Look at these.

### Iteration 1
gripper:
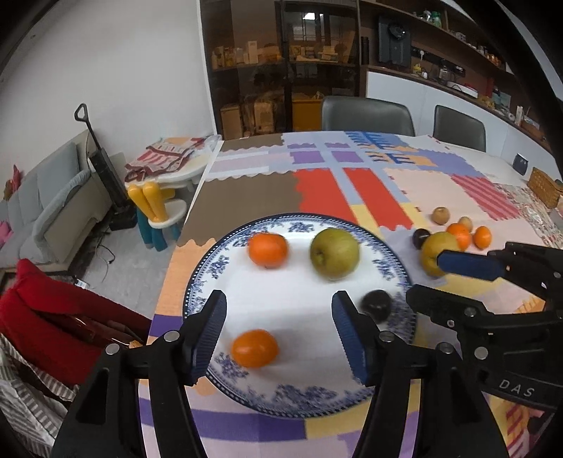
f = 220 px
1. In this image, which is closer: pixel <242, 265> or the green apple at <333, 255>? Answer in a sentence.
Of pixel <242, 265> and the green apple at <333, 255>, the shallower in depth is the green apple at <333, 255>.
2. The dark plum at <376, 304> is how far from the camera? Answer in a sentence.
The depth of the dark plum at <376, 304> is 15.5 cm.

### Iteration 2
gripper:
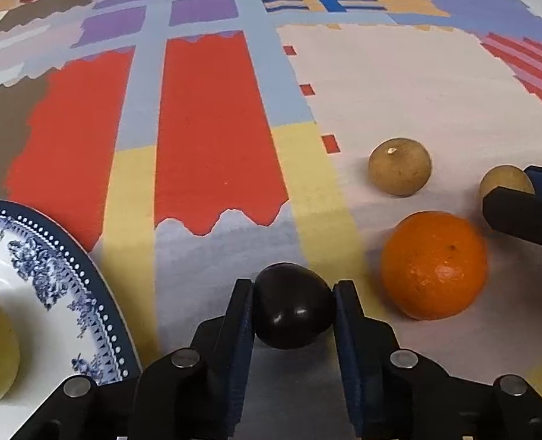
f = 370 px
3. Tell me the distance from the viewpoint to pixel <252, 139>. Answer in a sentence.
Looking through the camera, pixel <252, 139> is about 18.4 cm away.
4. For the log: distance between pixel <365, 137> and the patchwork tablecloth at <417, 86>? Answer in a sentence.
The vector from pixel <365, 137> to the patchwork tablecloth at <417, 86> has a length of 7.0 cm.
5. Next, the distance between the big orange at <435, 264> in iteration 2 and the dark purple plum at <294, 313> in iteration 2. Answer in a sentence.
Between the big orange at <435, 264> in iteration 2 and the dark purple plum at <294, 313> in iteration 2, the distance is 4.7 cm.

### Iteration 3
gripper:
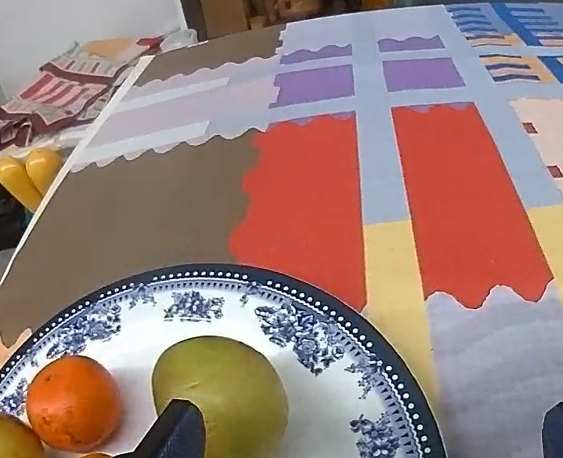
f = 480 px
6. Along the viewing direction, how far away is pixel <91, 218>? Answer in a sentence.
The distance between the lens and pixel <91, 218> is 30.9 cm.
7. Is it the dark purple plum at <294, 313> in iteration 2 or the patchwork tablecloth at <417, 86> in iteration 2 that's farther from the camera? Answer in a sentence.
Between the dark purple plum at <294, 313> in iteration 2 and the patchwork tablecloth at <417, 86> in iteration 2, the more distant from the lens is the patchwork tablecloth.

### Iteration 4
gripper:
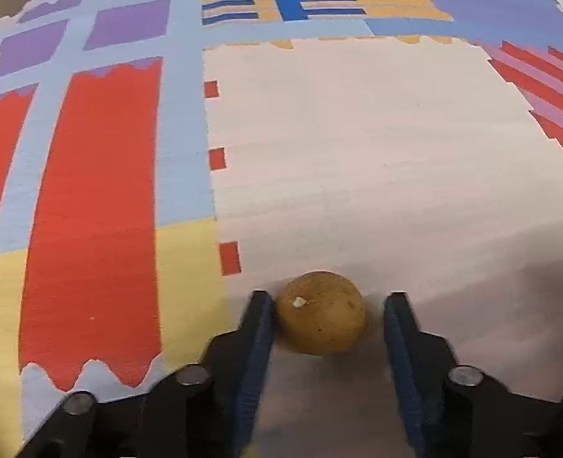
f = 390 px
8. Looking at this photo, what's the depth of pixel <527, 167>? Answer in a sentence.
Pixel <527, 167> is at a depth of 17.0 cm.
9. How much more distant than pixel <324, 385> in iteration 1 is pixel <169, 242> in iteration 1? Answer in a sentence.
The additional distance from the camera to pixel <169, 242> in iteration 1, beyond pixel <324, 385> in iteration 1, is 119.1 cm.
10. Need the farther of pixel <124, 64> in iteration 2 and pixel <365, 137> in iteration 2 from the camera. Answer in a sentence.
Measured from the camera, the farther of pixel <124, 64> in iteration 2 and pixel <365, 137> in iteration 2 is pixel <124, 64> in iteration 2.
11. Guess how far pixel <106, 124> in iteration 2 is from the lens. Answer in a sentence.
Seen from the camera, pixel <106, 124> in iteration 2 lies at a depth of 19.3 cm.
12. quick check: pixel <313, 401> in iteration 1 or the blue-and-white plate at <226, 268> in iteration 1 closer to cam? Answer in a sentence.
Between pixel <313, 401> in iteration 1 and the blue-and-white plate at <226, 268> in iteration 1, the lens is nearest to pixel <313, 401> in iteration 1.
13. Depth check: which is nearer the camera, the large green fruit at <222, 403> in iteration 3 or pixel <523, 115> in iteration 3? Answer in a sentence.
Of the large green fruit at <222, 403> in iteration 3 and pixel <523, 115> in iteration 3, the camera is closer to the large green fruit at <222, 403> in iteration 3.
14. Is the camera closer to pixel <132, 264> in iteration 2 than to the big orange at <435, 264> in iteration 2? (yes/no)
No.
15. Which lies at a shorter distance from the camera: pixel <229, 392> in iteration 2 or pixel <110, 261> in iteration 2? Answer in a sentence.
Of pixel <229, 392> in iteration 2 and pixel <110, 261> in iteration 2, the lower depth value goes to pixel <229, 392> in iteration 2.
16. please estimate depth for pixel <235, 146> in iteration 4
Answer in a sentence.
The range from the camera to pixel <235, 146> in iteration 4 is 17.2 cm.
